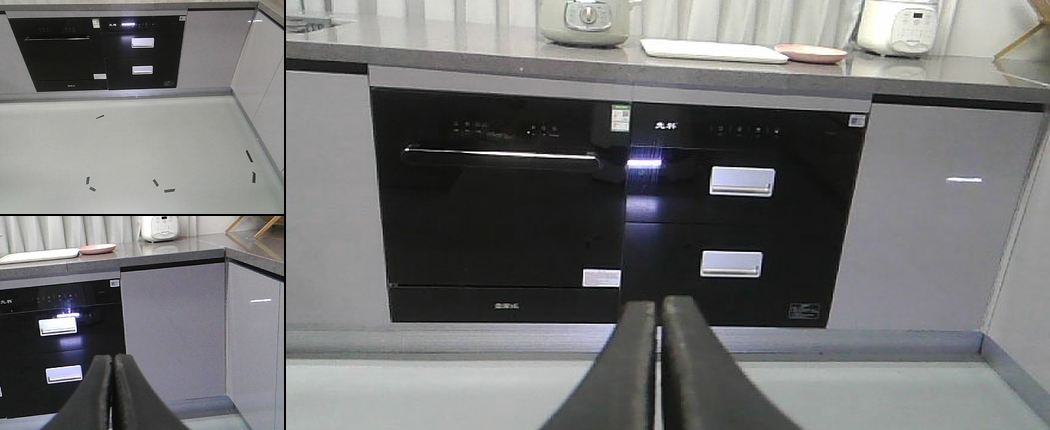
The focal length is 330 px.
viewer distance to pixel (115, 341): 1.54 m
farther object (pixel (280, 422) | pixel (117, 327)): Pixel (117, 327)
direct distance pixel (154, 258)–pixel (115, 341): 0.42 m
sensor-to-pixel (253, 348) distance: 1.32 m
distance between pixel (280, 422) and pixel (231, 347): 0.42 m
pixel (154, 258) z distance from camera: 1.42 m
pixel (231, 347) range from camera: 1.55 m
